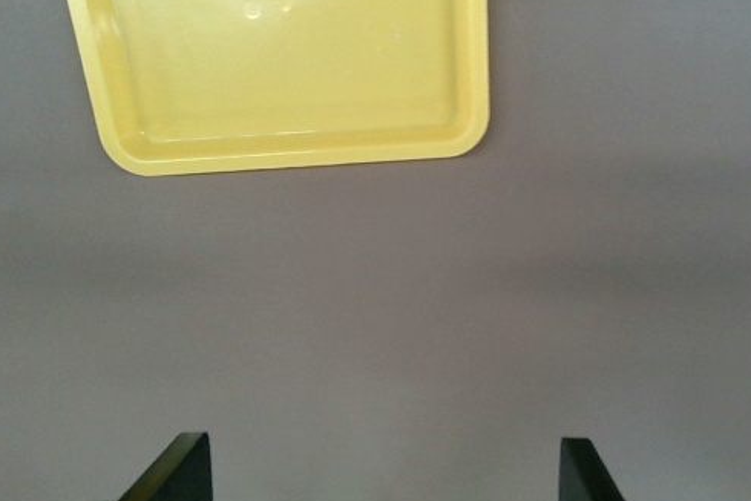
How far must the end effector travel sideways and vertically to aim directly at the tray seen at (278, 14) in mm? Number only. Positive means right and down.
-115, -205
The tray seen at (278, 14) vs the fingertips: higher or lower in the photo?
higher
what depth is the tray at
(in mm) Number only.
505
